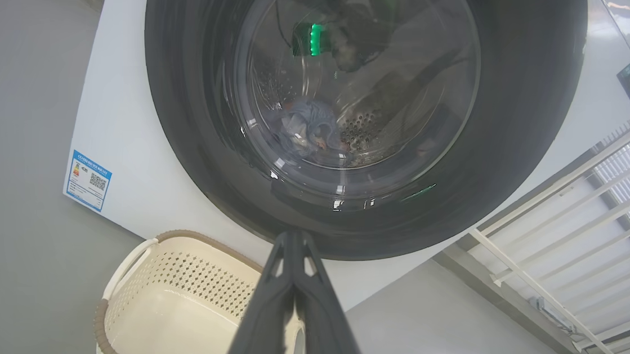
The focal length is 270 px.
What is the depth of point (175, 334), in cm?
48.3
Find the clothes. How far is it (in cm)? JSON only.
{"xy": [308, 124], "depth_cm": 44.4}
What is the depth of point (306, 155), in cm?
46.4
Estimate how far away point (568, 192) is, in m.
1.390
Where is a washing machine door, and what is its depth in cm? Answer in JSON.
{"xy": [504, 162], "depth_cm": 33.5}
